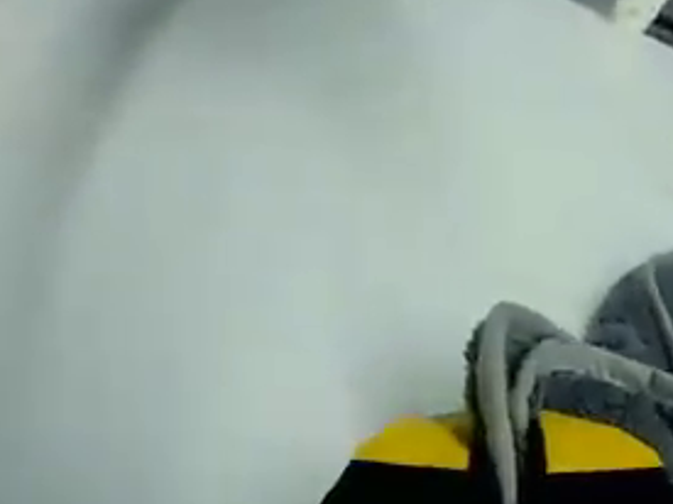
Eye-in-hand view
**i need the depth for the surface at (576, 255)
Give it in cm. Answer in JSON.**
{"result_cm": 20.2}

**Range to the surface at (368, 417) (cm)? Answer in JSON.**
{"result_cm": 13.2}

**Between the surface at (233, 86) and the surface at (219, 287), what's closest to the camera? Answer in JSON.**
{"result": "surface at (219, 287)"}

**Distance of the surface at (471, 321) from camera < 8cm? Answer in JSON.**
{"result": false}

